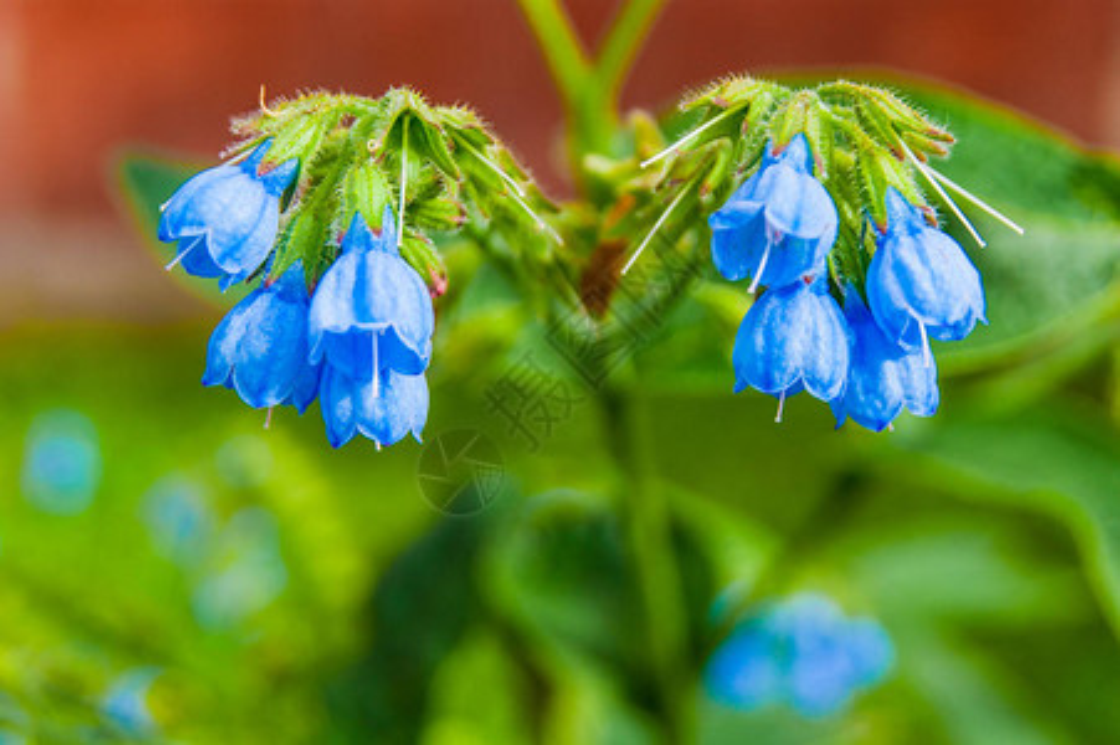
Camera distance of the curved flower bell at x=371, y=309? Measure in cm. roughly 19.2 centimeters
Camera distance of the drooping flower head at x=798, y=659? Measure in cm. roughly 32.8 centimeters
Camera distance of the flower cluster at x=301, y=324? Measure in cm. roughly 20.1 centimeters
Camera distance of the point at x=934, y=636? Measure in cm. roughly 38.4 centimeters
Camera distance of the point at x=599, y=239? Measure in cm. roughly 22.9 centimeters
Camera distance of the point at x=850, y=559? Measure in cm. roughly 35.4 centimeters
